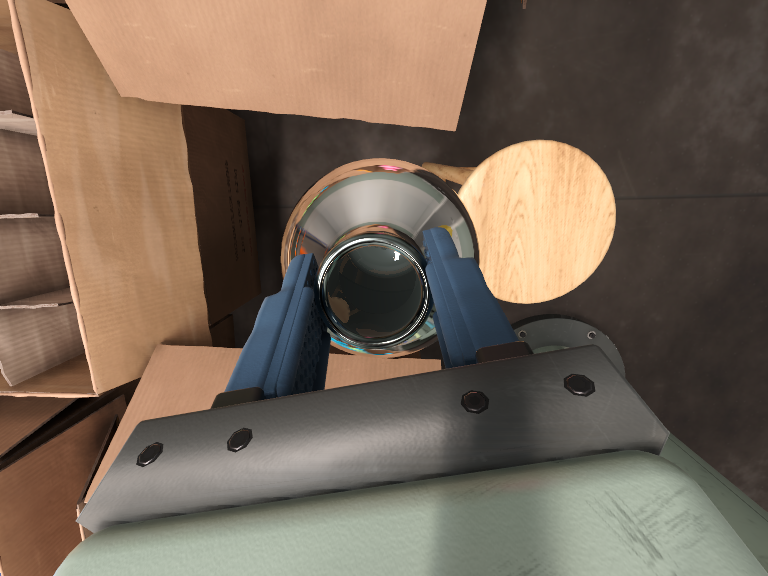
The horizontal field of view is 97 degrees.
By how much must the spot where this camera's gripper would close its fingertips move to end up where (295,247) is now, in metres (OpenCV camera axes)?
(-0.041, -0.012, 0.021)

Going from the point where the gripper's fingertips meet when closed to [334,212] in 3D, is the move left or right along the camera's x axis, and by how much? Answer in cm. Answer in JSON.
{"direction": "left", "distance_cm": 1.9}

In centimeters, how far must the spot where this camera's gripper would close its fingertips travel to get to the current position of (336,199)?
4.1

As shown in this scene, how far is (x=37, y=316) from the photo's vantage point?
550 millimetres

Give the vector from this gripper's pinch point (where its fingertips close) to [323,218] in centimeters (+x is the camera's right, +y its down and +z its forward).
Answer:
(-2.5, -2.5, 1.3)

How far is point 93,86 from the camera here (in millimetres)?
464

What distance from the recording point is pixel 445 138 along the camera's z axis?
3.283ft

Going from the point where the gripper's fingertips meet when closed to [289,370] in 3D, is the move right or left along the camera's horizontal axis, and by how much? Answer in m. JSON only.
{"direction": "left", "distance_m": 0.021}

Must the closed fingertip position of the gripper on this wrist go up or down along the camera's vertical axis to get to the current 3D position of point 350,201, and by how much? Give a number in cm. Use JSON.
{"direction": "up", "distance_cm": 3.3}

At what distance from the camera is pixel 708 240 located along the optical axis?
1.042 meters

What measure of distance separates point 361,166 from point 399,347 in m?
0.097

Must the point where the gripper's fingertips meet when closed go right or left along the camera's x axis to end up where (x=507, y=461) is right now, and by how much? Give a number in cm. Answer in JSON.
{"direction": "right", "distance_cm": 2.3}

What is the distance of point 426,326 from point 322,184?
0.297 ft

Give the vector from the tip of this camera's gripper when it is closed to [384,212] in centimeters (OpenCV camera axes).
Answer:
(0.5, -2.7, 0.7)

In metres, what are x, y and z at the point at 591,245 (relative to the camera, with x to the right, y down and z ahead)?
(0.375, -0.077, 0.618)

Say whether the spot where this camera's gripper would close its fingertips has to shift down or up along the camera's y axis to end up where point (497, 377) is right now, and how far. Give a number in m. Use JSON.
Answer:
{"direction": "down", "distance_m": 0.025}

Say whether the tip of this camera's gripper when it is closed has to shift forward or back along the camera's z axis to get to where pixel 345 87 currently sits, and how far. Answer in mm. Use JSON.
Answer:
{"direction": "forward", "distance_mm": 290}

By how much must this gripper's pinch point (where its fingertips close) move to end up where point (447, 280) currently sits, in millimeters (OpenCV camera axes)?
(25, 6, -44)

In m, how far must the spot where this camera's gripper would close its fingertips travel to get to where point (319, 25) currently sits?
0.379

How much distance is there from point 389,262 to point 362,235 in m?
0.300
